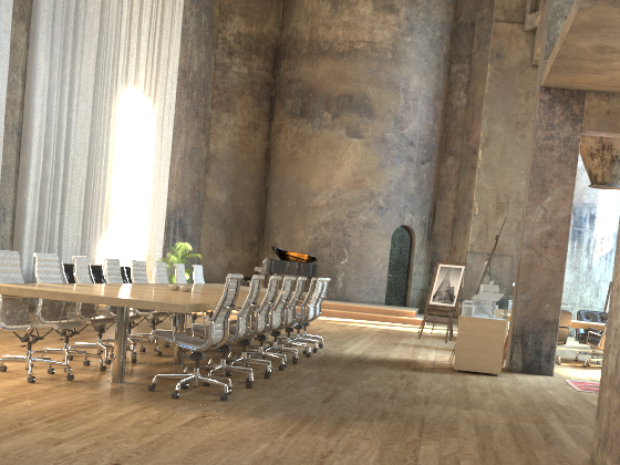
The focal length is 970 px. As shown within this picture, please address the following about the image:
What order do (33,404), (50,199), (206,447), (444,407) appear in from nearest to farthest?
1. (206,447)
2. (33,404)
3. (444,407)
4. (50,199)

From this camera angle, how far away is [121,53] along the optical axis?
19951mm

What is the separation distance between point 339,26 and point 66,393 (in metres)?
21.2

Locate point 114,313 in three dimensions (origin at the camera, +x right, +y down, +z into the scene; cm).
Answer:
(-209, 88, 1057)

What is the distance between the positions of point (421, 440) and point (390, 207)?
2061 cm

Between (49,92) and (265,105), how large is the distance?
1253 centimetres

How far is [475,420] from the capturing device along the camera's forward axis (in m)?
7.96

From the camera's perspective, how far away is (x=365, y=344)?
1560 centimetres

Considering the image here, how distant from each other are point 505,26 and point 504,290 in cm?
3242

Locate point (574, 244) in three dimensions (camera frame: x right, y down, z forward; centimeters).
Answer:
(716, 30, 2616)

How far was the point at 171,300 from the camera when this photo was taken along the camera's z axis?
782 cm

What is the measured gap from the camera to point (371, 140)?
88.8 ft

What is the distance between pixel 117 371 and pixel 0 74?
8107mm

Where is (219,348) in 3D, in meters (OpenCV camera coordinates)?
(-0.82, 1.05, 8.81)

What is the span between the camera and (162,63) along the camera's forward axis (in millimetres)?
22668

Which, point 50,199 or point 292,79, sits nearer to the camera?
point 50,199

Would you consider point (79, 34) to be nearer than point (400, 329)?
Yes

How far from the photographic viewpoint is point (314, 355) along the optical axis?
1268 centimetres

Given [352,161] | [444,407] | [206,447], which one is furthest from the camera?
[352,161]

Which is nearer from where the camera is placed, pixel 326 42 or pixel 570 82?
pixel 570 82

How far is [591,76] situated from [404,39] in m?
15.4

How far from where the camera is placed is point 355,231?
26939 millimetres

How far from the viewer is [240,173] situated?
1115 inches
